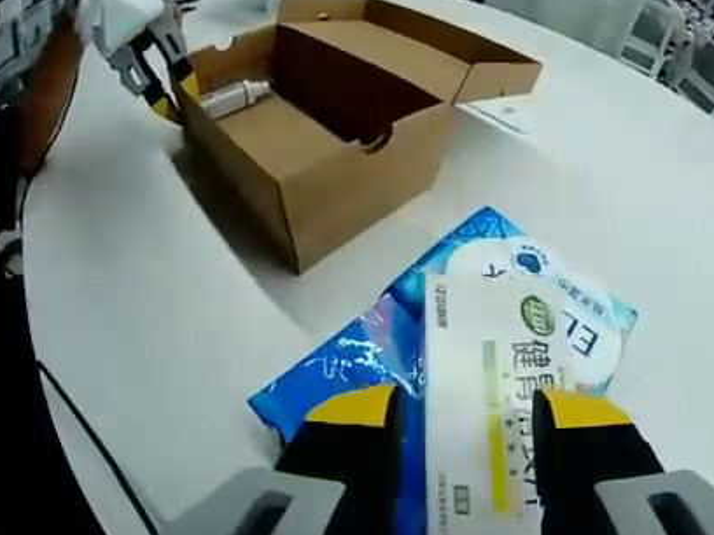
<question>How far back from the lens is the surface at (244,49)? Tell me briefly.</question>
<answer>Depth: 15.6 in.</answer>
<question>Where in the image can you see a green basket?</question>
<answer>I can't answer that: there isn't a green basket in the photo.</answer>
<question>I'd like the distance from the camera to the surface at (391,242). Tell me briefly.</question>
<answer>Its depth is about 11.9 in.</answer>
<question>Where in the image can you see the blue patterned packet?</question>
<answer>(338,368)</answer>
